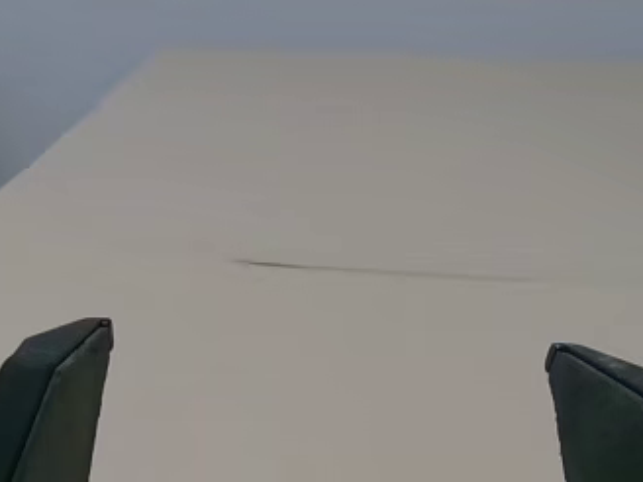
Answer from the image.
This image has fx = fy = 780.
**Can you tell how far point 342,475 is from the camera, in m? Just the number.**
0.271

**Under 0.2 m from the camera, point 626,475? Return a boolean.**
True

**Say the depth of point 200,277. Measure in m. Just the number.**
0.411

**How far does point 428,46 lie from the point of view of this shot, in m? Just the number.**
0.979

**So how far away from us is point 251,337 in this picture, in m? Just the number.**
0.355

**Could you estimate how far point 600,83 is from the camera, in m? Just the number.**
0.738

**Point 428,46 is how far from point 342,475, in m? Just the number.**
0.785

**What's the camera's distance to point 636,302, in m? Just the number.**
0.379

